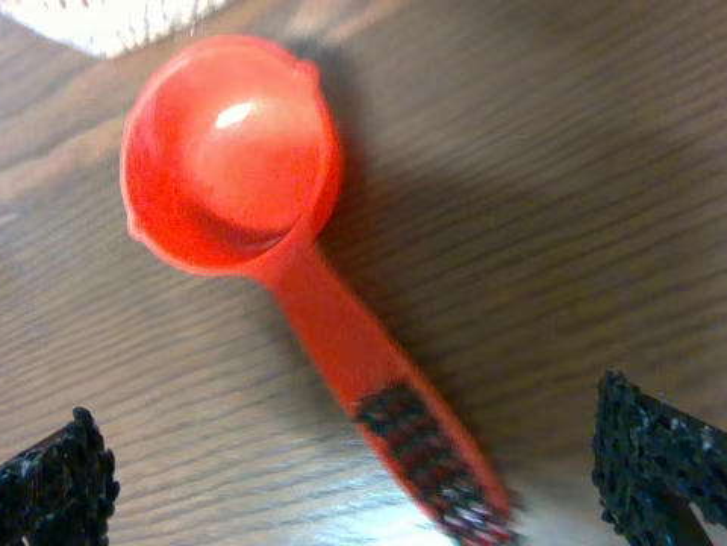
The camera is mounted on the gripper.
Operator: between the point at 34,484 and the point at 290,207 which is further from camera
Robot: The point at 290,207 is further away.
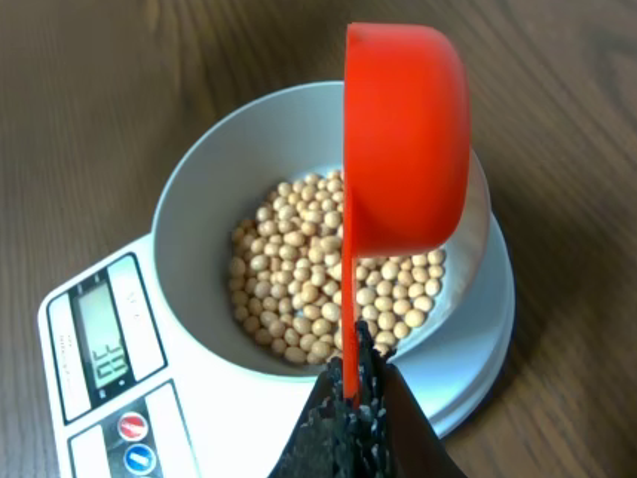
Operator: between the point at 358,6 and the point at 118,386 which is further from camera
Robot: The point at 358,6 is further away.
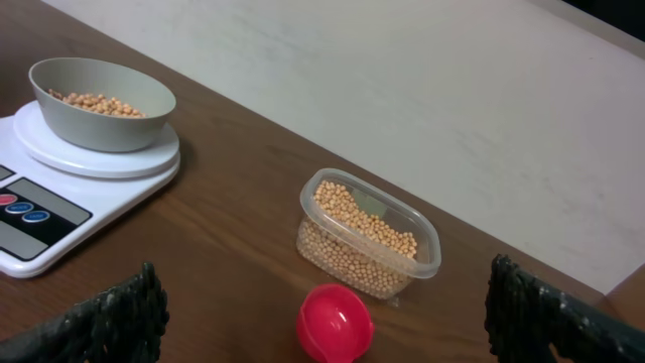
Operator: between the point at 32,300 and the point at 507,67 which is further from camera
Robot: The point at 507,67 is further away.
